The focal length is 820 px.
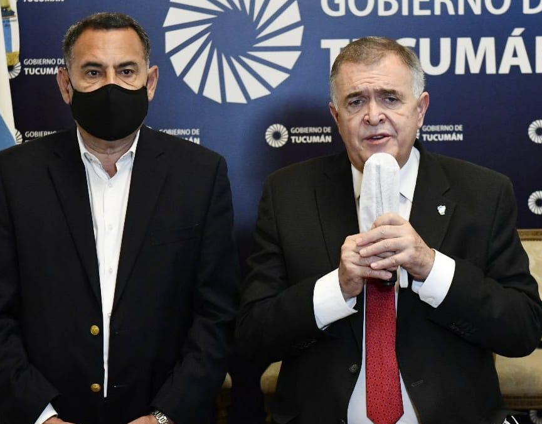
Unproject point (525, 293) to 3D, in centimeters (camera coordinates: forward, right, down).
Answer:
(227, 70, 22)

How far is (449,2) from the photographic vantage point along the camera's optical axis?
4213 mm

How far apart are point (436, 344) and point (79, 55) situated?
4.50ft

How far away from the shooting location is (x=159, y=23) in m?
4.21

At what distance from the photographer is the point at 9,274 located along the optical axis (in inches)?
95.5

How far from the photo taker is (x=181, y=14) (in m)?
4.20

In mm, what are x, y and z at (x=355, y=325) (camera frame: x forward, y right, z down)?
(2223, 228, 305)

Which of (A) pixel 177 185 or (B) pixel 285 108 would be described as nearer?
(A) pixel 177 185

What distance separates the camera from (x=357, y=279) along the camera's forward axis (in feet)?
6.85

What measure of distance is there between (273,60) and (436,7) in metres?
0.87

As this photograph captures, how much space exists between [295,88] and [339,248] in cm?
207

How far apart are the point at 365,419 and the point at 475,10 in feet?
8.83

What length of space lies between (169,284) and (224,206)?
1.03 ft

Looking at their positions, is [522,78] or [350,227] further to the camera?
[522,78]

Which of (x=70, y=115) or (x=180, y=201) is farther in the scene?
(x=70, y=115)

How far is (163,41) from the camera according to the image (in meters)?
4.21

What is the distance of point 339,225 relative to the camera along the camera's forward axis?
7.67 feet

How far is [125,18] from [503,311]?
1440 millimetres

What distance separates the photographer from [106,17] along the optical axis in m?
2.54

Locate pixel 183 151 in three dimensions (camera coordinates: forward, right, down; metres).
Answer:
(2.63, -0.28, -0.19)

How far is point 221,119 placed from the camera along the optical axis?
14.0ft
